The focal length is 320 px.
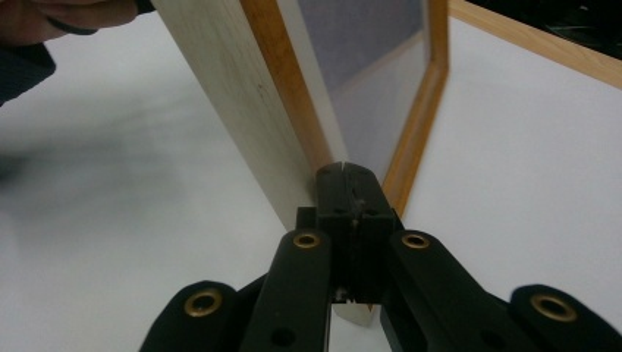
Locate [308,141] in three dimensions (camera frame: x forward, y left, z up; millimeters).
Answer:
(99, 0, 11)

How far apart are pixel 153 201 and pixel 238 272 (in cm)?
8.7

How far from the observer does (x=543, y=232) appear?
202 mm

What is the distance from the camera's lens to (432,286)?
5.8cm

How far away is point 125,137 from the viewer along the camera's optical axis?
271mm

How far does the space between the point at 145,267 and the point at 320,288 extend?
17.5 centimetres

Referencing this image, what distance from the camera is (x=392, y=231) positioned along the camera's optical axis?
0.08m

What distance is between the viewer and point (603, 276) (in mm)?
183

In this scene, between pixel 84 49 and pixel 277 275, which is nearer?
pixel 277 275

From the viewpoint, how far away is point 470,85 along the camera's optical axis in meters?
0.30

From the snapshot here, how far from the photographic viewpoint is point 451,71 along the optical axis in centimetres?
31.7

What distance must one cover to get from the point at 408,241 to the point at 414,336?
0.066 ft

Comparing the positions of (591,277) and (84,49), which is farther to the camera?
(84,49)

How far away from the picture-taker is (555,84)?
0.30 m

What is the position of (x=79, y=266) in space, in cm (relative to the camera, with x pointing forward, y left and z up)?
(19.7, 14.4, -5.7)

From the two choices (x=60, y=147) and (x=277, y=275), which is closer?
(x=277, y=275)

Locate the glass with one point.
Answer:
[366,59]

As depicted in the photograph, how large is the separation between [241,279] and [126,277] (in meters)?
0.07
